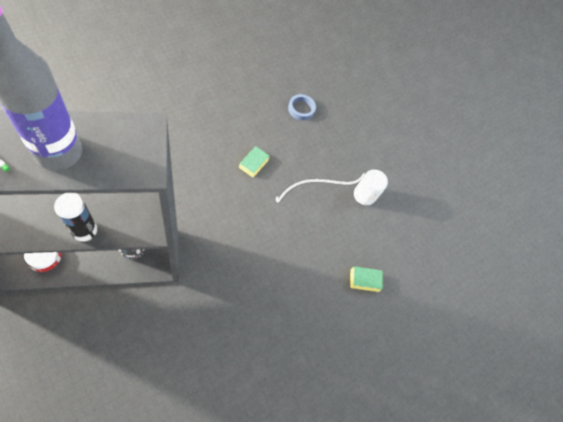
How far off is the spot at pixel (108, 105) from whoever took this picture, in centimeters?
146 cm.

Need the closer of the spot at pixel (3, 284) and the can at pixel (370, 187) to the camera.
The spot at pixel (3, 284).

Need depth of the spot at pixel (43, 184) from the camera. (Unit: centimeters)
72 cm.

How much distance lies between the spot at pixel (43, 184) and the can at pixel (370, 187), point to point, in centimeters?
93 cm.

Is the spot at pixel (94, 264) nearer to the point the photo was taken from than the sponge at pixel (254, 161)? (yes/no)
Yes.

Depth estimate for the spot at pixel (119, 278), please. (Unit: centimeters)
121 cm.

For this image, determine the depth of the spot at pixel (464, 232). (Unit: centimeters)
149 cm.

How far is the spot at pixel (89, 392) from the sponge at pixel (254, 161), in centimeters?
80 cm.

